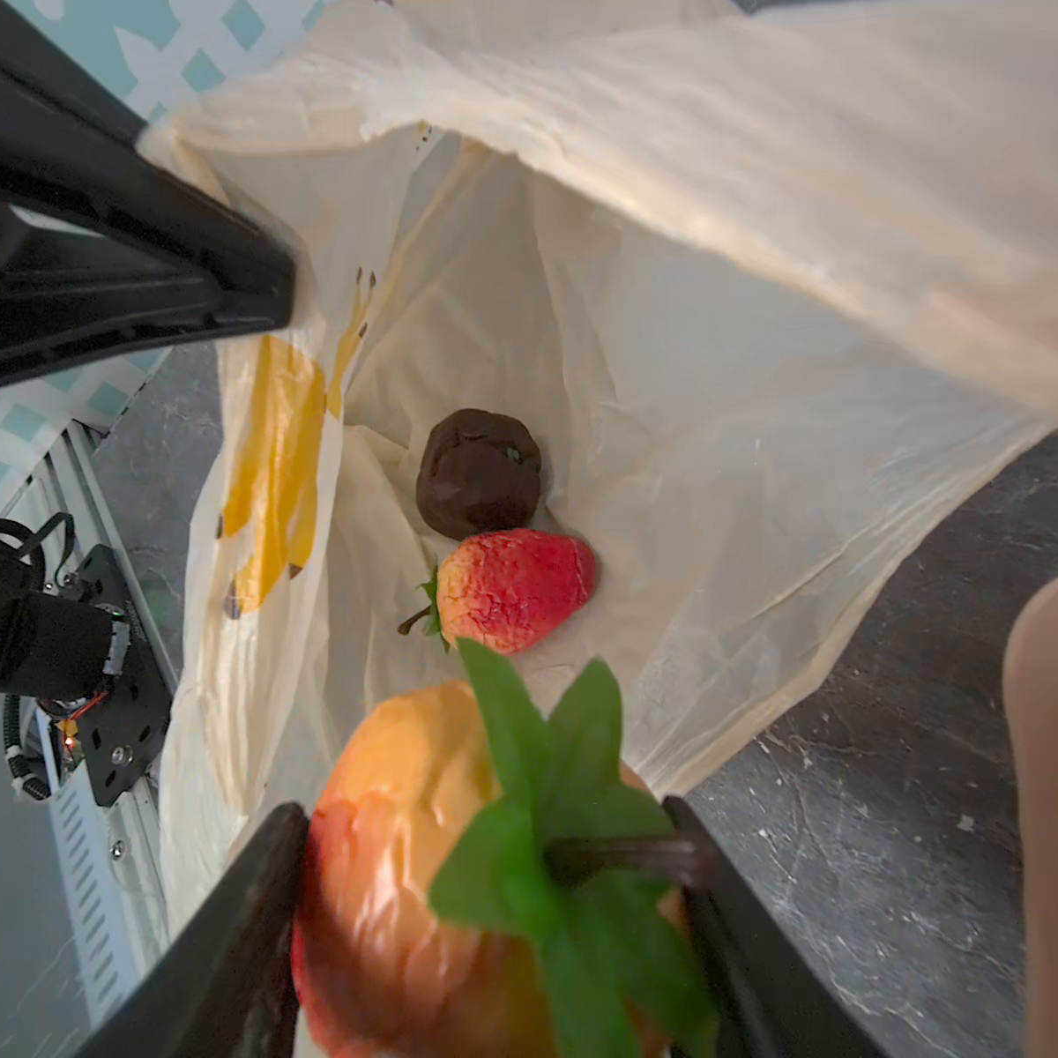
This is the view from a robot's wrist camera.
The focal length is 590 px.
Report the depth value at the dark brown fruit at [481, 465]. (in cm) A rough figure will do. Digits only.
28

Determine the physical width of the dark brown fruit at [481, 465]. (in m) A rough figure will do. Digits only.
0.06

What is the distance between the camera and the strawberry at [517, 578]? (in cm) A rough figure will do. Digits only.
26

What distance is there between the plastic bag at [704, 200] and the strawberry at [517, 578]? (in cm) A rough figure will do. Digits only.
20

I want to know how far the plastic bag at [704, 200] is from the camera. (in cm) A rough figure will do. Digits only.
6

